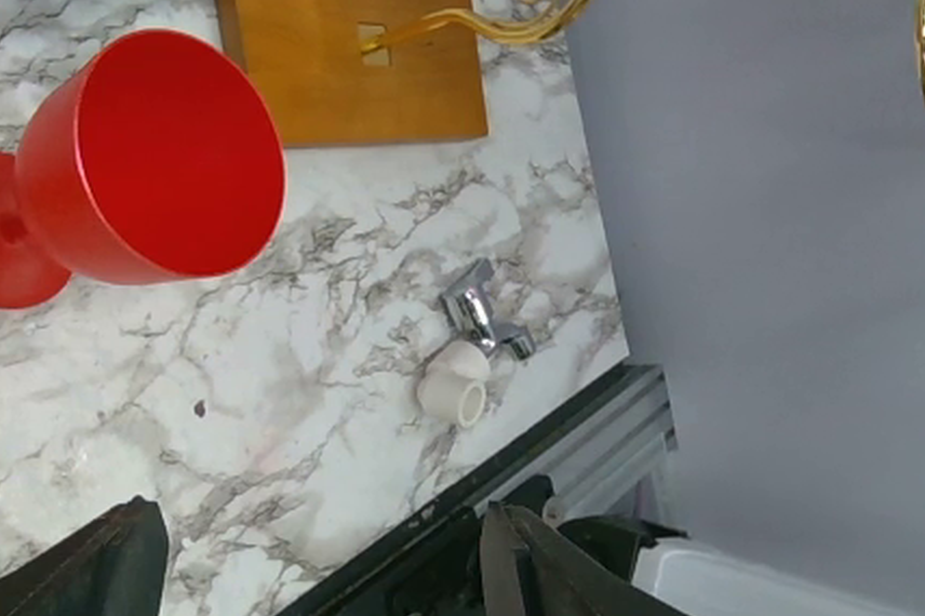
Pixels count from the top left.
Prompt: Is it false that the red cup at x=143, y=178 sits left of the photo's centre?
Response: no

Prompt: To hide the red cup at x=143, y=178, which half of the photo should you cover, the right or left?
Response: left

